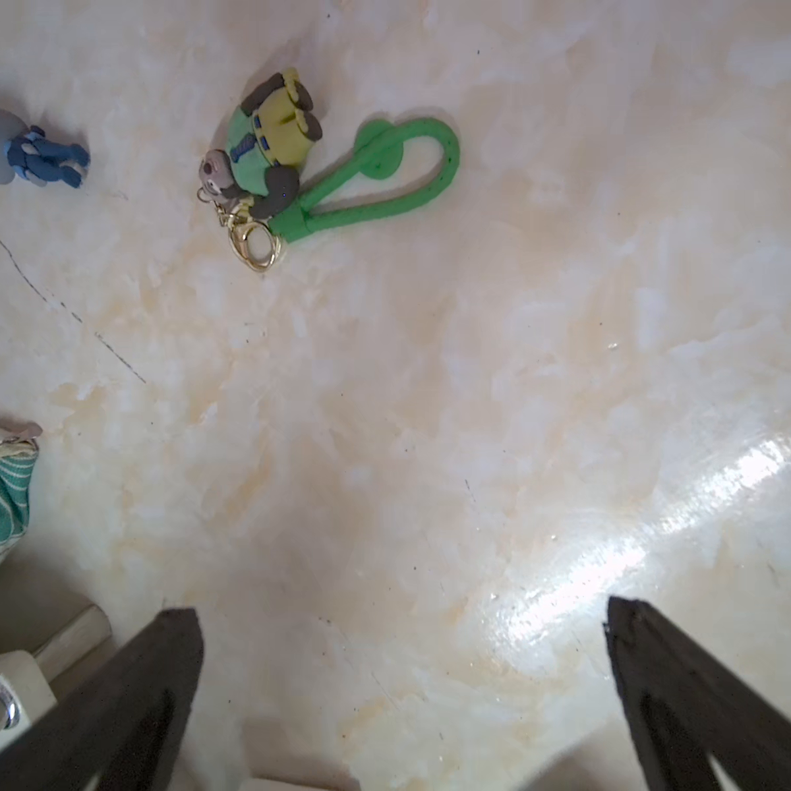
<question>Give the lateral move that would center the gripper on the green strap near column 380, row 138. Measure in centimeters. Positive means left.</question>
<answer>1.0</answer>
<question>Forward gap along the gripper's pointing direction between gripper tips and the green keychain near column 248, row 174 (centimeters)?</question>
<answer>15.8</answer>
<question>Tool tip moves 6 centimeters along its heading. Still short of the green strap near column 380, row 138 afterwards?</question>
<answer>Yep.</answer>
<question>Does the green keychain near column 248, row 174 lie left or right of the jaws?</question>
<answer>left</answer>
